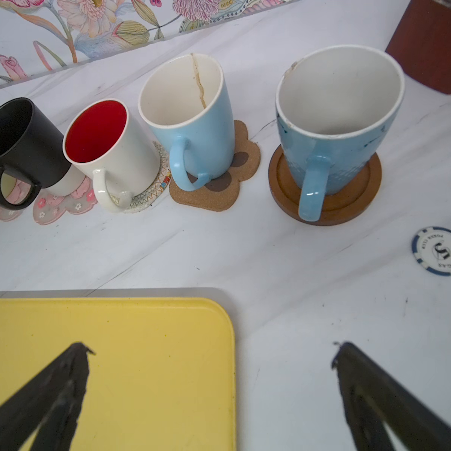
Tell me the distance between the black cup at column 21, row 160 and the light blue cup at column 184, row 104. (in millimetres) Approximately 201mm.
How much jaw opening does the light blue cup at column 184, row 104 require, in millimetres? Approximately 72mm.
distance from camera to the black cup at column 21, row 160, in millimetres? Approximately 296mm.
